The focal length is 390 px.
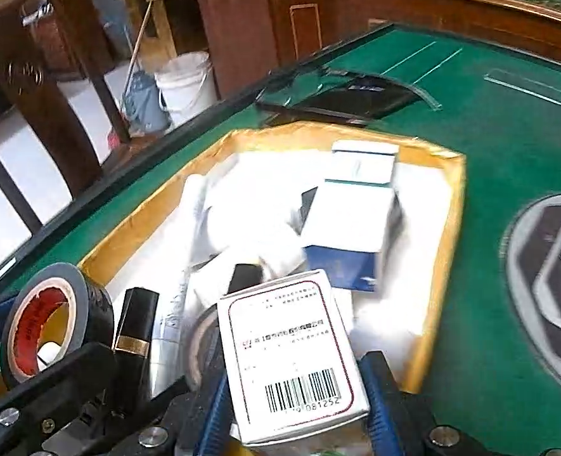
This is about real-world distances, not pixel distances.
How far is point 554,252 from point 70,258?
35.6 cm

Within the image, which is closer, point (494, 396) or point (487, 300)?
point (494, 396)

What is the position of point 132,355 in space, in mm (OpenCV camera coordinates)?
(-73, 60, 172)

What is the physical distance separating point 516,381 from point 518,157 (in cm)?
21.0

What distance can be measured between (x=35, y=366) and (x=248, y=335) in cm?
10.7

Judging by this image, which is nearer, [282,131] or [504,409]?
[504,409]

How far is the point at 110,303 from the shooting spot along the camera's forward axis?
14.6cm

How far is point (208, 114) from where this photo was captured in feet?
1.280

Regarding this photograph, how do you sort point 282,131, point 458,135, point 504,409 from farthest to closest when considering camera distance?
point 458,135 > point 282,131 > point 504,409

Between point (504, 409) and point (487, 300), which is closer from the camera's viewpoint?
point (504, 409)

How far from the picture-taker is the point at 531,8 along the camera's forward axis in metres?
0.826

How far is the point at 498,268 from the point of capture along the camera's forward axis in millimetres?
214

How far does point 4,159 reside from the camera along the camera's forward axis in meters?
2.350

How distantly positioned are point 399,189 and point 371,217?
8.1cm

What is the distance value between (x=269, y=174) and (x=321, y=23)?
4.231ft

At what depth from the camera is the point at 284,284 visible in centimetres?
11.5

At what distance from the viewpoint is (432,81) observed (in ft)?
1.354

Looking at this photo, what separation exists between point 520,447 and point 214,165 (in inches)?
10.75

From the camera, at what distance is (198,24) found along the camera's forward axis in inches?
73.54

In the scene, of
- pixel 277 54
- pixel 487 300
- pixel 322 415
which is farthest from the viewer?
pixel 277 54

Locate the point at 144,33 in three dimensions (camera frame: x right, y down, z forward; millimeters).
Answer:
(-774, -1110, 1920)

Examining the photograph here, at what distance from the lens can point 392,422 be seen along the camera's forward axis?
0.257ft

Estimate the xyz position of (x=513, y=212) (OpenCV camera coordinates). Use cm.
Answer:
(16.7, -1.4, 24.6)
